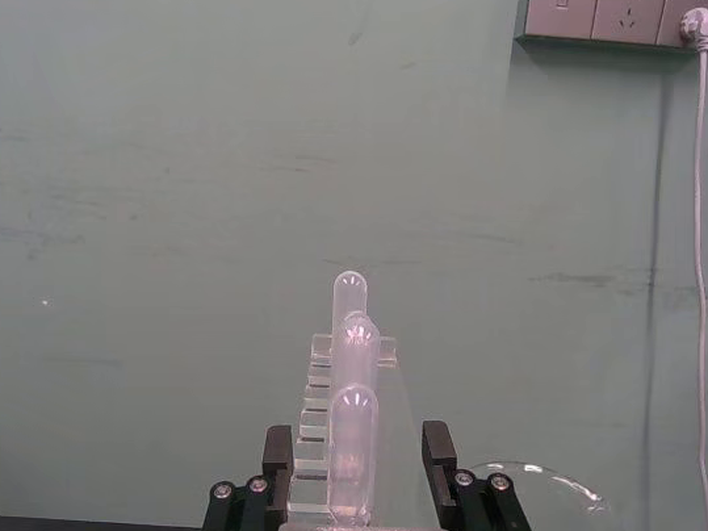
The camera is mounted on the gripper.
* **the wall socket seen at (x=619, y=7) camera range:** 64.6 cm.
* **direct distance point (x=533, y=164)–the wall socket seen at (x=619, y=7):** 21.1 cm.
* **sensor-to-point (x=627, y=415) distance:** 79.2 cm.
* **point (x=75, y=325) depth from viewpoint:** 73.1 cm.
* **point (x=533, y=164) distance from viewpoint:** 71.0 cm.
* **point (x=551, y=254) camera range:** 73.1 cm.
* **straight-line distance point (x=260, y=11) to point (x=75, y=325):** 50.6 cm.
